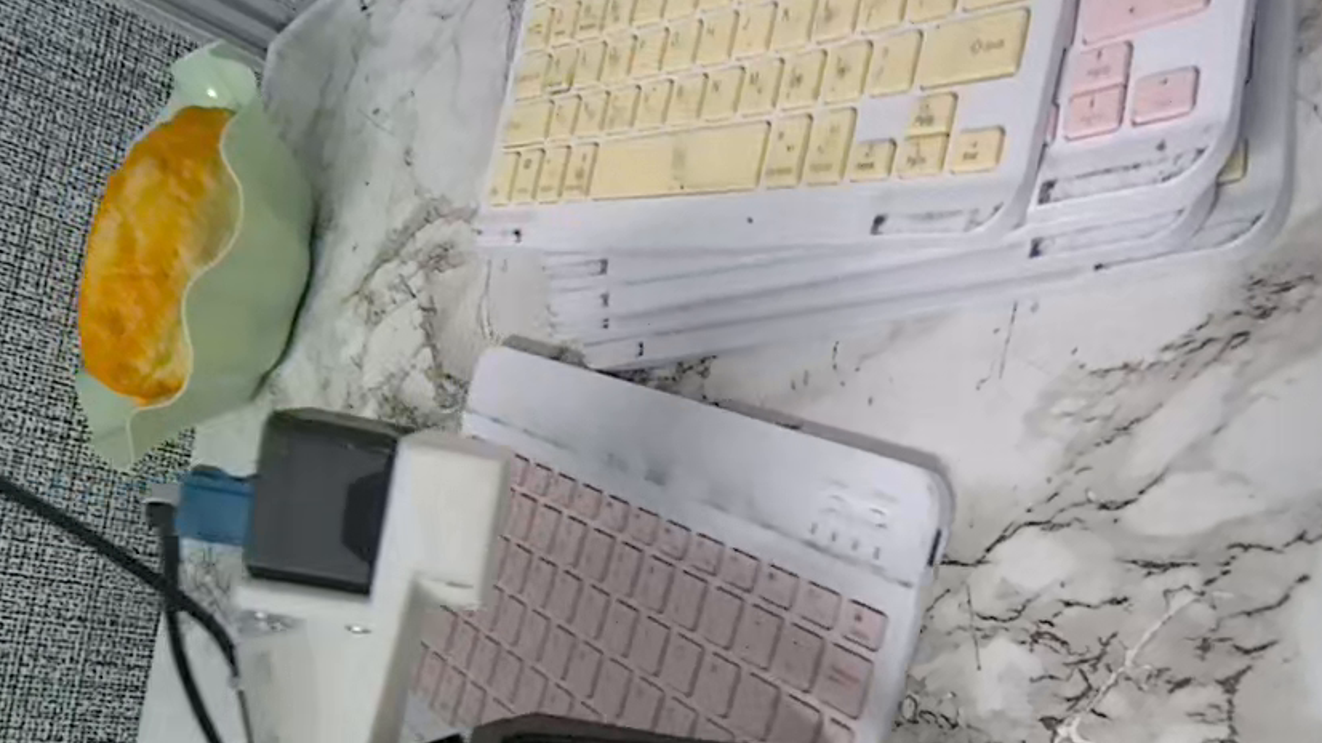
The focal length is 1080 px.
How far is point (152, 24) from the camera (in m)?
0.765
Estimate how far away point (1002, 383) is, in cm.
27.1
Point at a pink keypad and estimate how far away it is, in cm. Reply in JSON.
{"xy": [637, 623], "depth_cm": 35.3}
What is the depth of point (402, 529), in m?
0.221
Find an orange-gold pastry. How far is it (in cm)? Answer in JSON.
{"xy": [157, 223], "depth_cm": 54.3}
